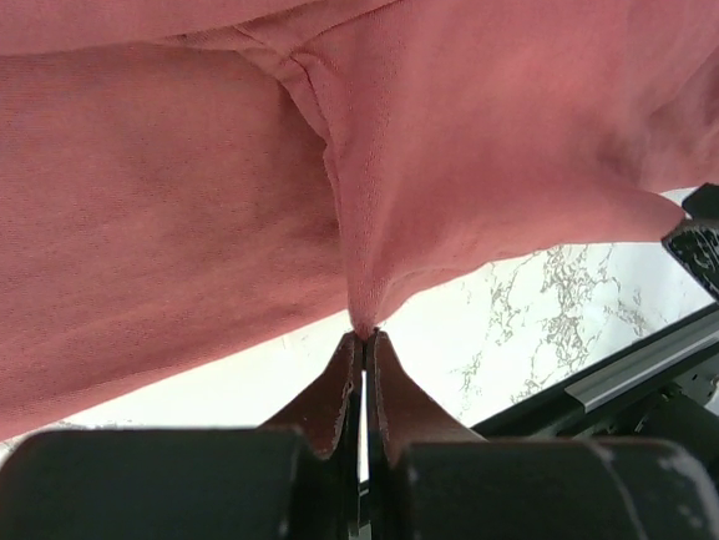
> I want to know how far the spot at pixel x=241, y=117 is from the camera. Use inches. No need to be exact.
Approx. 6 inches
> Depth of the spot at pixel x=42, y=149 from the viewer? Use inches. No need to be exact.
Approx. 5 inches
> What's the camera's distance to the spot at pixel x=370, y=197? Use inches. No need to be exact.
Approx. 6 inches
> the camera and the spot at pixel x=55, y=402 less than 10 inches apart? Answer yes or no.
Yes
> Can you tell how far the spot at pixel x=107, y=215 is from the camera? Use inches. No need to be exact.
Approx. 6 inches
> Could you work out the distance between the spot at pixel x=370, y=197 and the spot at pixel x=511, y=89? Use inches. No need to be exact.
Approx. 3 inches
